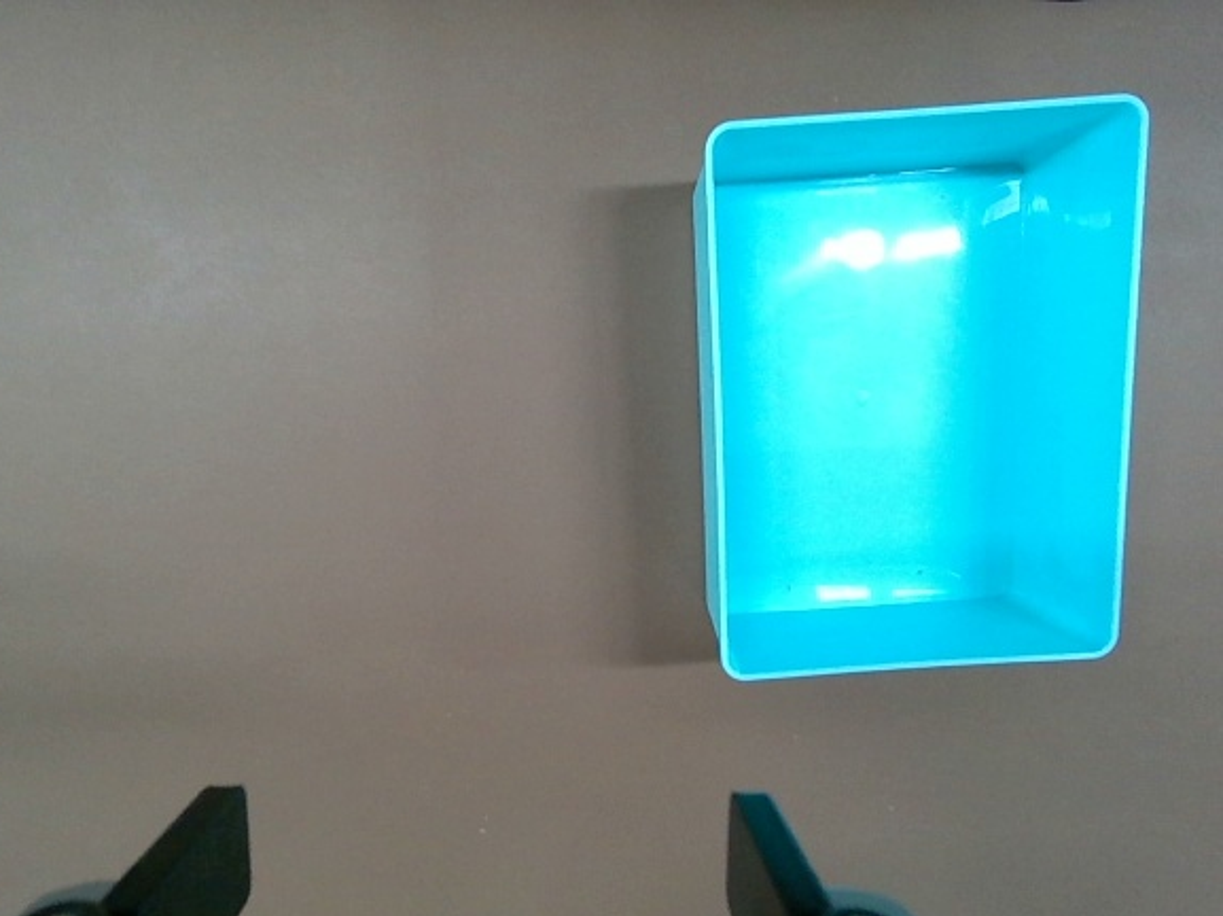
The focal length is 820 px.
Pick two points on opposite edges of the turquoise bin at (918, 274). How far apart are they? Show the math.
Actual size ≈ 32.7 cm
Edges: (919, 110), (937, 663)
Apparent size = √((937 - 919)² + (663 - 110)²) = 553 px
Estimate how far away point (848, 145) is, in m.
0.48
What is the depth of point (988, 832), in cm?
62.9
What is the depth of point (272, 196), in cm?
54.9
